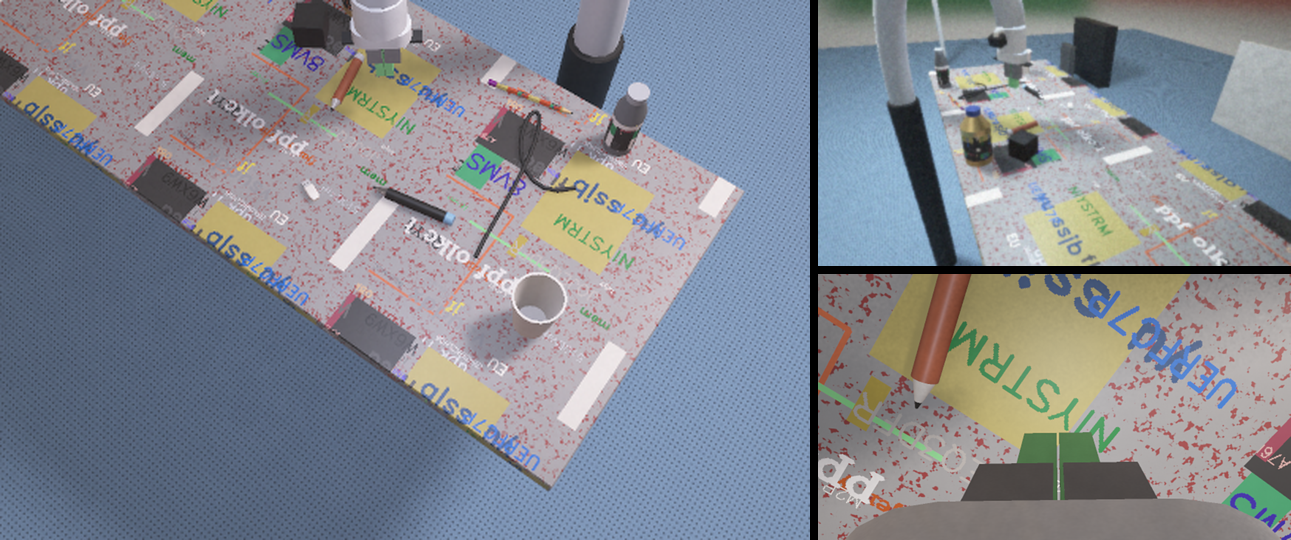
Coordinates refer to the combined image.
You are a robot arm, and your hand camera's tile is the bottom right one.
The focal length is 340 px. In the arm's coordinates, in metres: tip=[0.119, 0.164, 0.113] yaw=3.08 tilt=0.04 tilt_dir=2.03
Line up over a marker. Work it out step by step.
Marker: at (937, 333)
Where the gripper would land: (1054, 390)
Error right in the image: about -0.066 m
Error up in the image: about 0.040 m
Image right, in the arm's axes = (cos(yaw), sin(yaw)) = (cos(3.08), sin(3.08)) = (-0.998, 0.062)
Image up, in the arm's axes = (-sin(yaw), cos(yaw)) = (-0.062, -0.998)
Move = error right * image right + error up * image up = -0.066 * (-0.998, 0.062) + 0.040 * (-0.062, -0.998) = (0.063, -0.044) m
Goal = tip + move = (0.119, 0.164) + (0.063, -0.044) = (0.182, 0.120) m
Distance to move = sqrt(0.063^2 + (-0.044)^2) = 0.077 m
Lined up already (within 0.02 m)? 0.077 >= 0.02, so no
